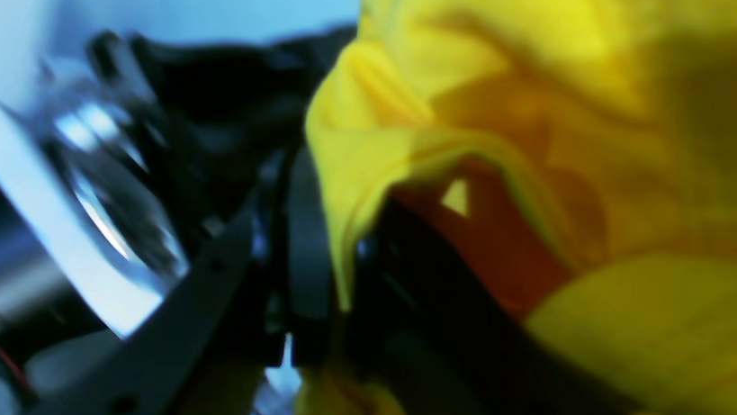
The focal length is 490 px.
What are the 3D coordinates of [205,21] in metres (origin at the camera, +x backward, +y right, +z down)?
(-0.241, -0.080, -0.091)

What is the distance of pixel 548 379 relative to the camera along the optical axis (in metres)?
0.064

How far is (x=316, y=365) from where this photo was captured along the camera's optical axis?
0.313 ft

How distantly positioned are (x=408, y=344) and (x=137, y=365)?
0.040 m

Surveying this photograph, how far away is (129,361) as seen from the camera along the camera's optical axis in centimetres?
6.2

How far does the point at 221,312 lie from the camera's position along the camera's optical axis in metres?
0.071

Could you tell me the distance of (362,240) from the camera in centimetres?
9.2

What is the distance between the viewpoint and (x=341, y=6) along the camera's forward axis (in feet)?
0.665

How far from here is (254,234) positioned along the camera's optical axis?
0.090 meters

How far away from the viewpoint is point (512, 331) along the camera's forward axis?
7.1 cm

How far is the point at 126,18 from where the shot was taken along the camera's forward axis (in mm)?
271

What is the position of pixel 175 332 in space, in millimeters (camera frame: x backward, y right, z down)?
(-67, -27, 18)

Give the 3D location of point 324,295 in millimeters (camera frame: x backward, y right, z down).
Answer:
(-90, -8, 16)
